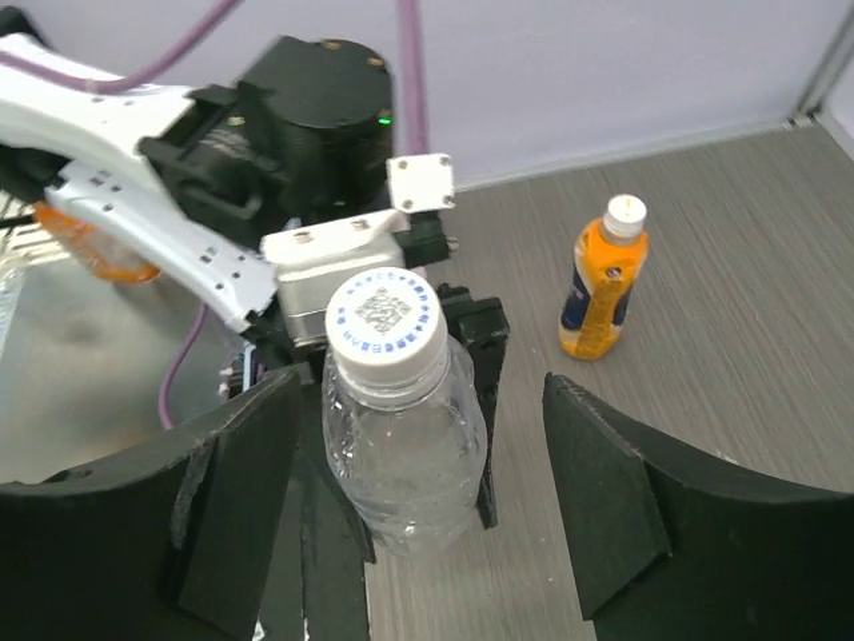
By true physical size, the smaller of the white cap located at (387, 327) and the orange bottle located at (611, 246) is the white cap.
Compared with the white cap located at (387, 327), the orange bottle is, in distance from the camera, farther.
For the white cap located at (387, 327) to get to the orange bottle, it must be dragged across the image to the right.
